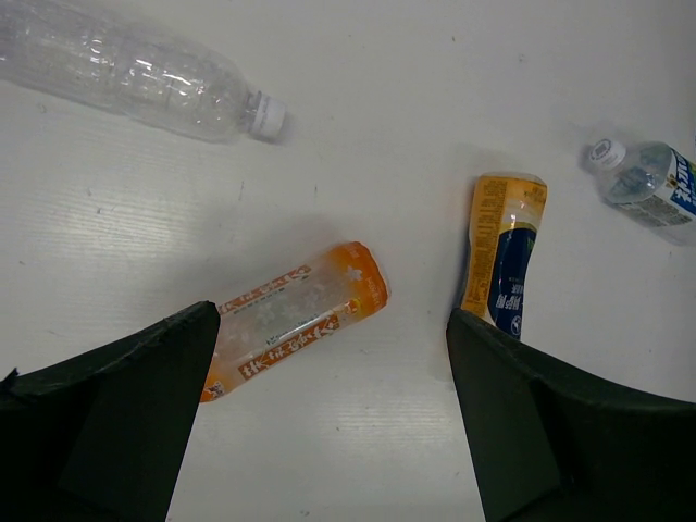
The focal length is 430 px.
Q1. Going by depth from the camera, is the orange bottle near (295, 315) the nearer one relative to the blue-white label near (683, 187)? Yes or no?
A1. Yes.

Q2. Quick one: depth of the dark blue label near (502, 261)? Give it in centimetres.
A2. 37.7 cm.

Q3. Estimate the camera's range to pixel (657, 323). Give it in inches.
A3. 20.6 in.

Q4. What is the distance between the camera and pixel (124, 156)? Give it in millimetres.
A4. 327 mm.

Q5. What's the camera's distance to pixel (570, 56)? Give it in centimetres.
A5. 45.4 cm.

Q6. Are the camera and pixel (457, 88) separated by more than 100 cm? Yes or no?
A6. No.

